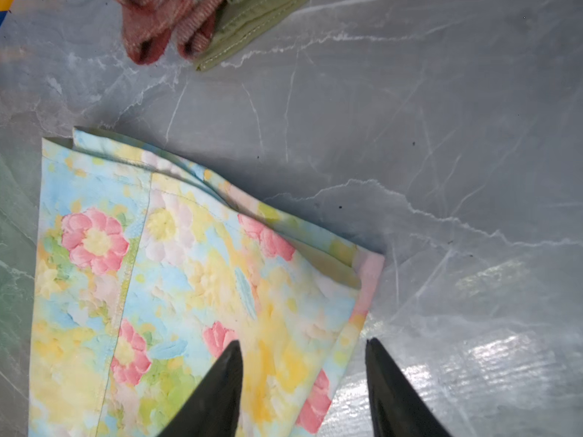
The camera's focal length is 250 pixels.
Depth to point <414, 301>, please.
(A) 13 cm
(B) 25 cm
A
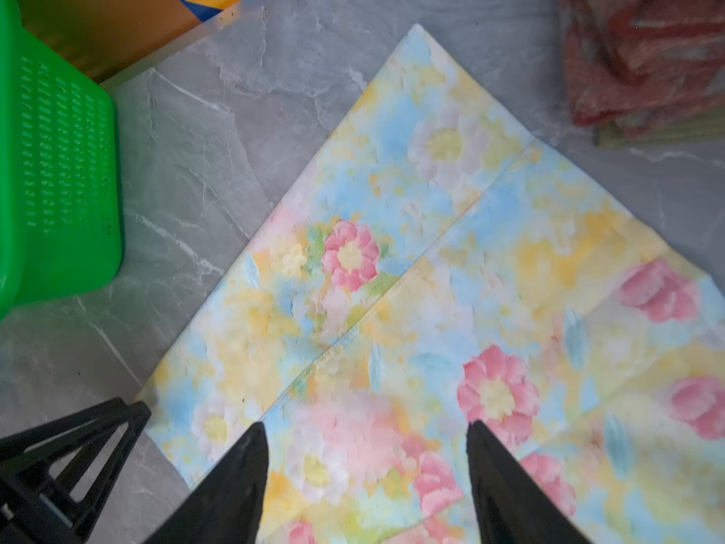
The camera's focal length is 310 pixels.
Depth to point <310, 300>, please.
(A) 16 cm
(B) 24 cm
(C) 34 cm
(D) 11 cm
B
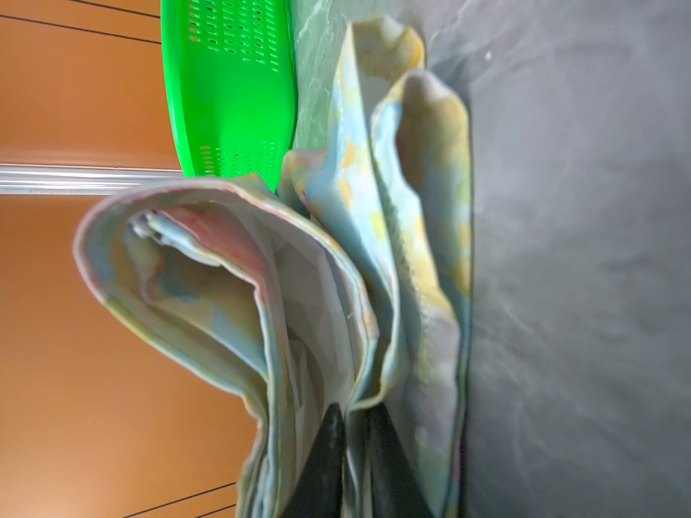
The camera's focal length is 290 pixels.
Depth to the floral skirt at <422, 269>, please.
(A) 34 cm
(B) 7 cm
(C) 73 cm
(D) 16 cm
B
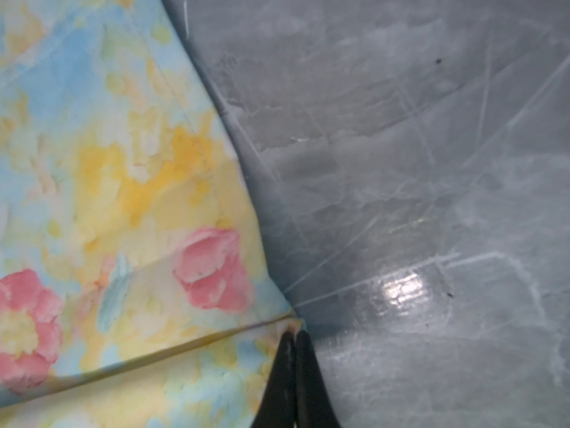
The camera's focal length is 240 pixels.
Depth to the floral skirt at <109, 186>, please.
(A) 14 cm
(B) 10 cm
B
